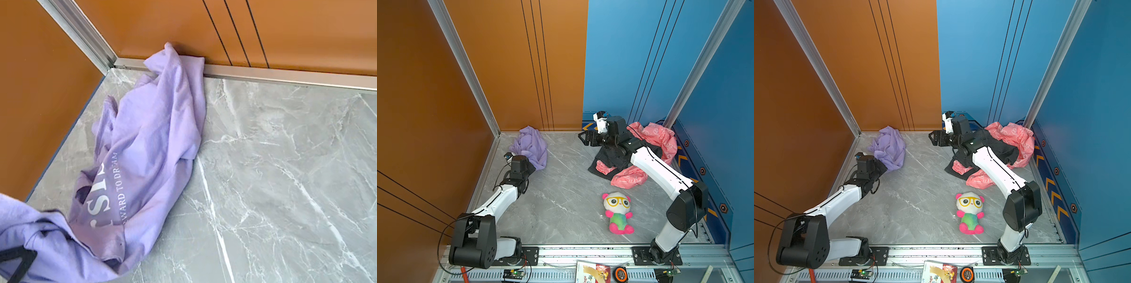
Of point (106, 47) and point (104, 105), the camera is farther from point (106, 47).
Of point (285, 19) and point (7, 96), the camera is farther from point (7, 96).
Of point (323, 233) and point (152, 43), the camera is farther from point (152, 43).
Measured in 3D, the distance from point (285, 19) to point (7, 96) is fifty-three centimetres.
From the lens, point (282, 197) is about forty-one centimetres away.
